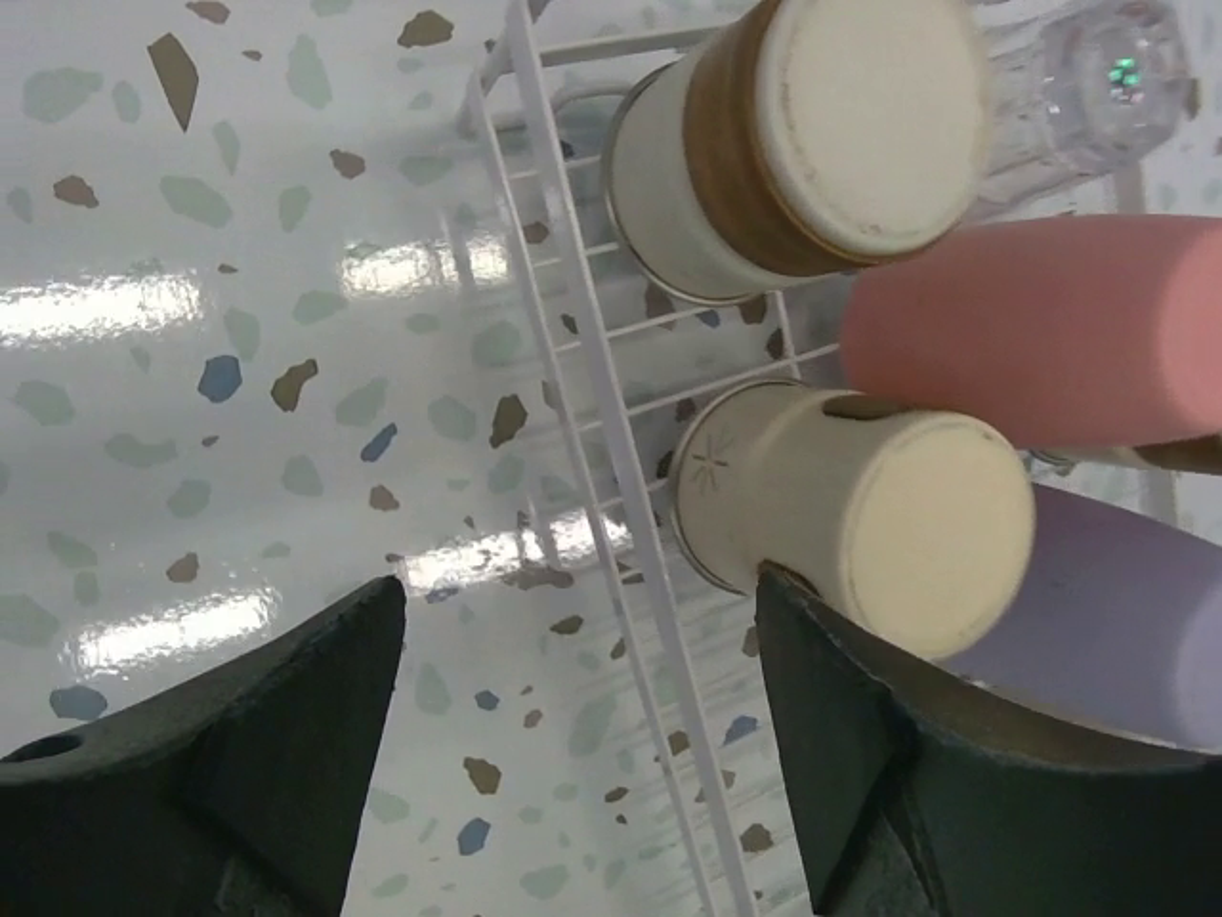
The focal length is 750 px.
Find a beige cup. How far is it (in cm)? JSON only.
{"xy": [898, 507], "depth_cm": 17.8}
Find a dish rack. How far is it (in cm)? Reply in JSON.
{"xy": [617, 425], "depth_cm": 17.7}
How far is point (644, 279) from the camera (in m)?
0.29
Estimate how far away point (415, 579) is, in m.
0.27
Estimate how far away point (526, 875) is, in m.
0.30
